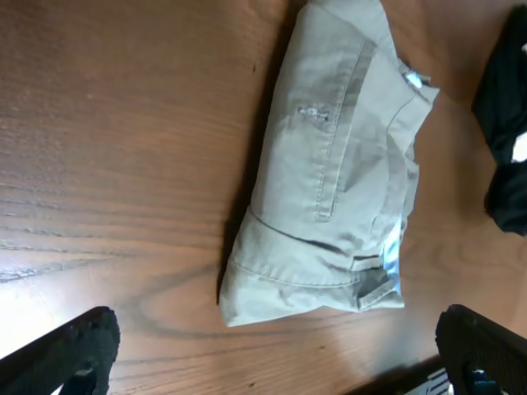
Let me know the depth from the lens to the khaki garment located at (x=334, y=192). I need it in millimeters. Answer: 262
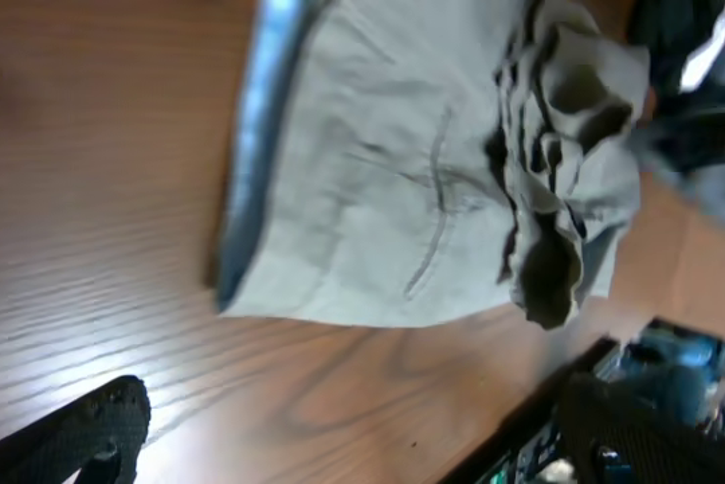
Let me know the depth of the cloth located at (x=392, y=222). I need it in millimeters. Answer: 232
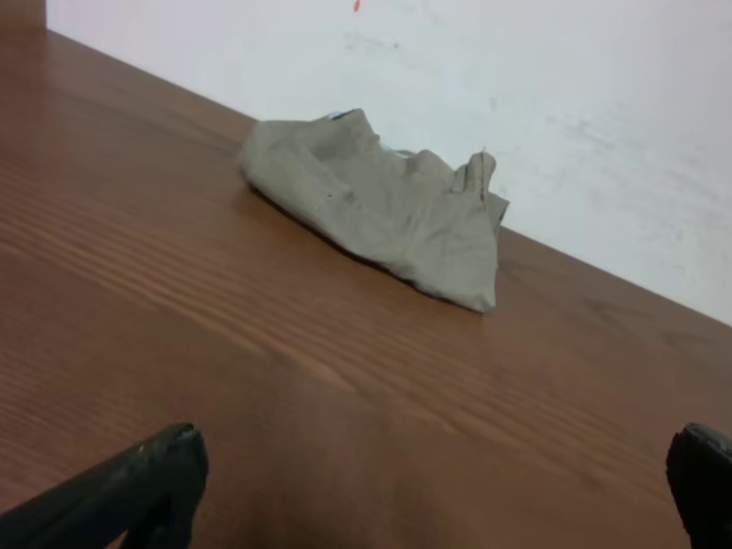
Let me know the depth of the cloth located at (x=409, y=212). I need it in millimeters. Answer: 450
